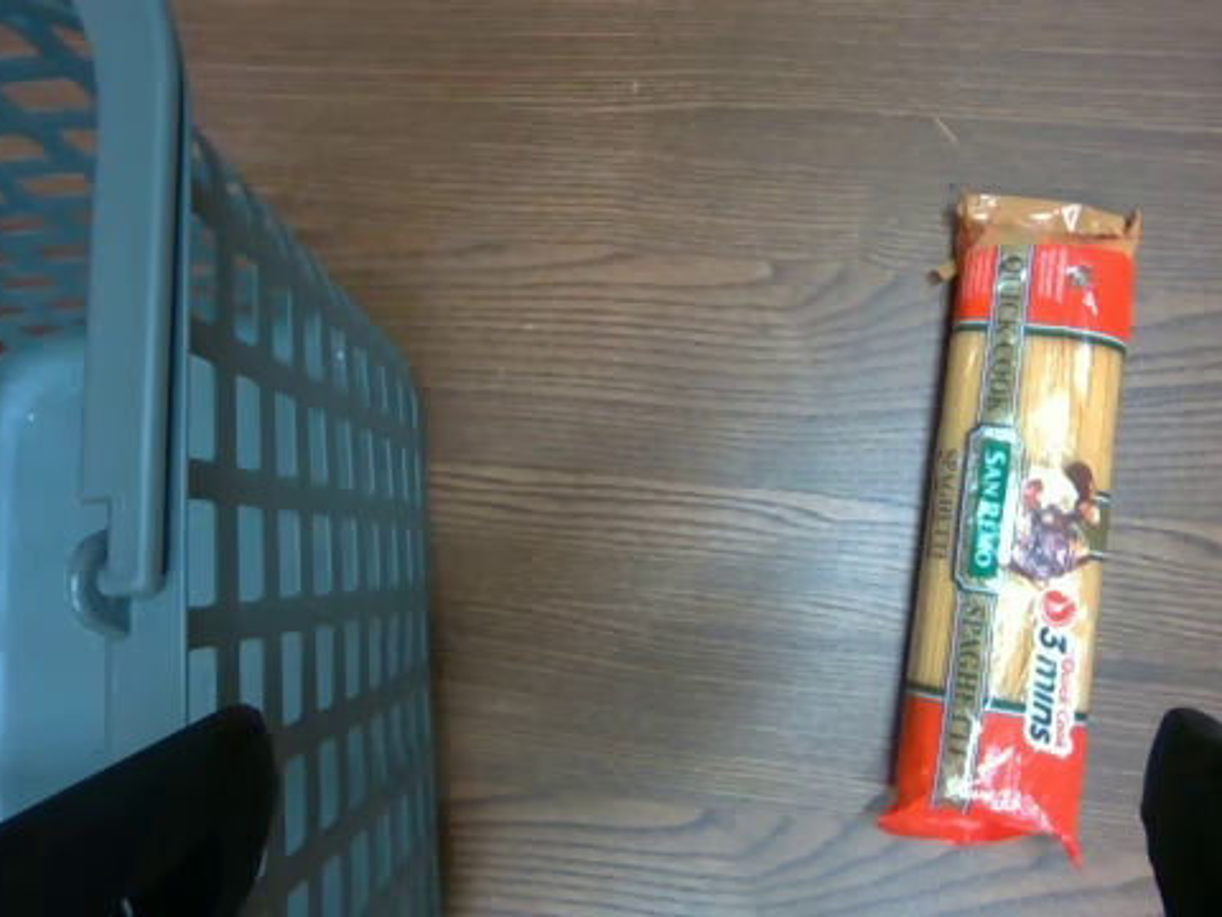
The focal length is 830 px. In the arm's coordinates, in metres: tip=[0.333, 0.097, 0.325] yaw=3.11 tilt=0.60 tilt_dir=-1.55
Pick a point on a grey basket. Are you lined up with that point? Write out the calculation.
Grey basket: pixel (154, 551)
Spot straight below the gripper: (718, 618)
Error right in the image ≈ -0.111 m
Error up in the image ≈ 0.025 m
Image right, in the arm's axes = (cos(yaw), sin(yaw)) = (cos(3.11), sin(3.11)) = (-1.000, 0.032)
Image up, in the arm's axes = (-sin(yaw), cos(yaw)) = (-0.032, -1.000)
Move = error right × image right + error up × image up = -0.111 × (-1.000, 0.032) + 0.025 × (-0.032, -1.000) = (0.110, -0.029) m
Goal = tip + move = (0.333, 0.097) + (0.110, -0.029) = (0.443, 0.068) m
Distance to move = √(0.110² + (-0.029)²) = 0.114 m
Lined up (within 0.02 m)? 0.114 ≥ 0.02, so no
